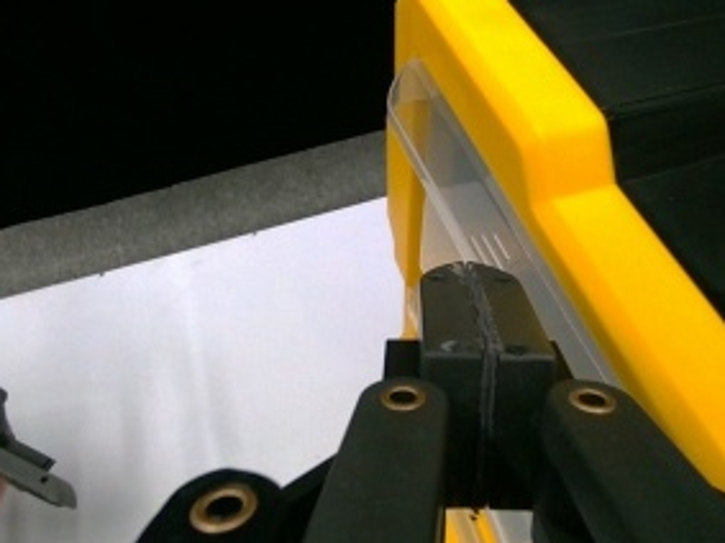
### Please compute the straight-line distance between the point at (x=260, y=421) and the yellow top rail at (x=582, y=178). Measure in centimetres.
34.1 centimetres

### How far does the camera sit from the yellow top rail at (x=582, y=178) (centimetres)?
9.4 centimetres

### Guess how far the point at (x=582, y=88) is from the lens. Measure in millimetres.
97 millimetres

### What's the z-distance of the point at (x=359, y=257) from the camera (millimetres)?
470 millimetres

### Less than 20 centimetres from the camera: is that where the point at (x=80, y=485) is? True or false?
false

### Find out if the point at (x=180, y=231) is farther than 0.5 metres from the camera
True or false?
true

